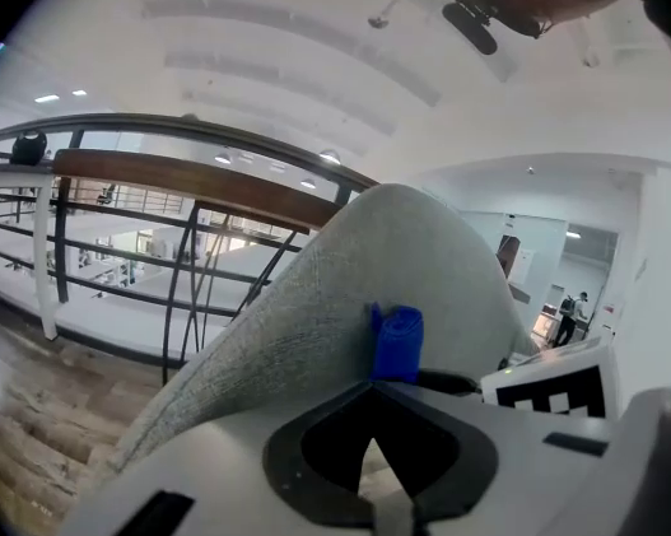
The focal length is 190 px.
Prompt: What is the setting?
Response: A bright, white-walled indoor space with a railing

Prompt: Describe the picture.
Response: A wide-angle view past a gripper shows a bright blue object in front of a large grey fabric-covered shape, with a dark railing and a wooden bench-like top on the left and a person in a room in the background on the right.

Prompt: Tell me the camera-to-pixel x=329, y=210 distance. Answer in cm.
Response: 19.4

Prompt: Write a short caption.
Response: A gripper's view of a blue object against grey fabric, beside an indoor railing.

